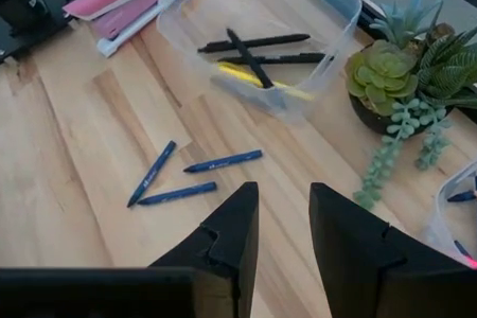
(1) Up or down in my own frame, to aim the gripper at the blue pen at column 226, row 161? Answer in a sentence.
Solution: For pointing at the blue pen at column 226, row 161, the required vertical shift in the end effector's frame is down.
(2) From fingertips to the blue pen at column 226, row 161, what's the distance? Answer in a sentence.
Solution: Distance from the claw tips to the blue pen at column 226, row 161 is estimated at 272 mm.
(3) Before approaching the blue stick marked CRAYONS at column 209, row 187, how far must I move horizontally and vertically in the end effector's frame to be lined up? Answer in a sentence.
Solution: The alignment correction needed for the blue stick marked CRAYONS at column 209, row 187 in the end effector's frame is 59 mm left and 124 mm down.
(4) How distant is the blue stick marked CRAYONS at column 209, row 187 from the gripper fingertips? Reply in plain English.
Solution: Straight-line range from the fingertips to the blue stick marked CRAYONS at column 209, row 187: 267 mm.
